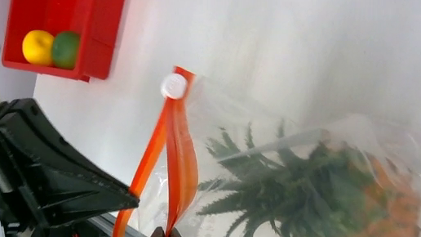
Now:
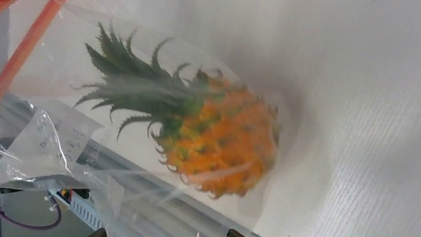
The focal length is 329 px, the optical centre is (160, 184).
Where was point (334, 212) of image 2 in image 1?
out of view
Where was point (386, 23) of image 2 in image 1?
[353, 142]
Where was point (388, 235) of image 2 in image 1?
out of view
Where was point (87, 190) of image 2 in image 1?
out of view
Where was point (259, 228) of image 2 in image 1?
out of view
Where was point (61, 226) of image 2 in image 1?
out of view
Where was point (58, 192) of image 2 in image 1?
out of view
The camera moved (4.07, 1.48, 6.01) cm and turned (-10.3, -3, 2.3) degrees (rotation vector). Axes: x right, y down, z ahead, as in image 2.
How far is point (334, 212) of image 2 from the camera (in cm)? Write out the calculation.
In image 1: out of view, so can't triangulate
Estimated depth ≈ 31.8 cm
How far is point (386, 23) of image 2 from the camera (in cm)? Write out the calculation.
In image 1: (353, 142)
Lens distortion: small
Without the rotation = (353, 142) rotated by (10.3, 3, -2.3) degrees = (383, 68)
Disparity in y = 68 - 23 = 45 px
Pixels from centre = 68 - 184 = -116 px
Depth = (focal length × move down - pixels from centre × move ahead) / disparity = (329 × 1.48 - (-116) × 6.01) / 45 = (486.92 - (-697.16)) / 45 = 1184.08 / 45 = 26.3 cm
